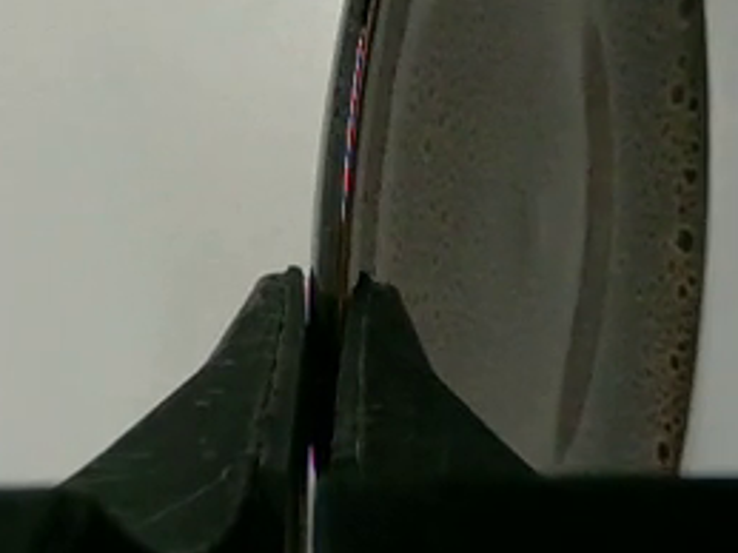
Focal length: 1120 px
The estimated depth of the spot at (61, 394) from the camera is 15.9 inches.
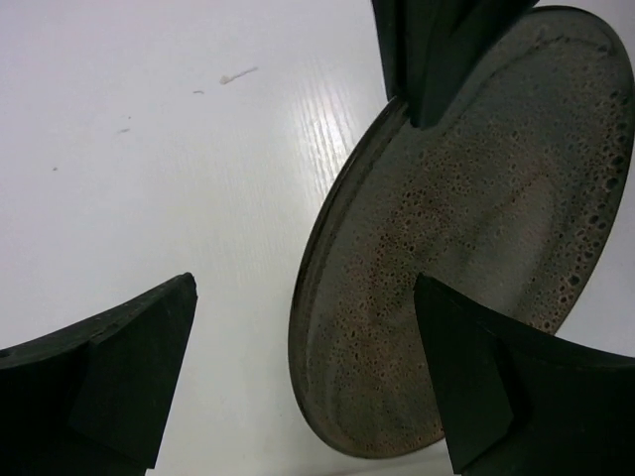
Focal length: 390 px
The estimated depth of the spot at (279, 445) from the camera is 11.7 inches.
